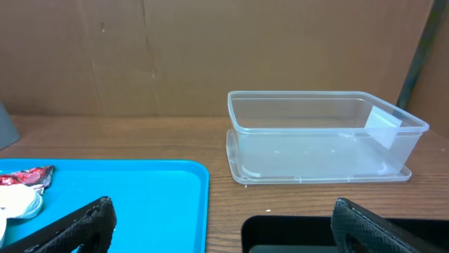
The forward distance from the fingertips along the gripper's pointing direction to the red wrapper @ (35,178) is 0.217 m.
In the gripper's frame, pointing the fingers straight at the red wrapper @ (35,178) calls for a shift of 0.299 m to the left and 0.153 m down.
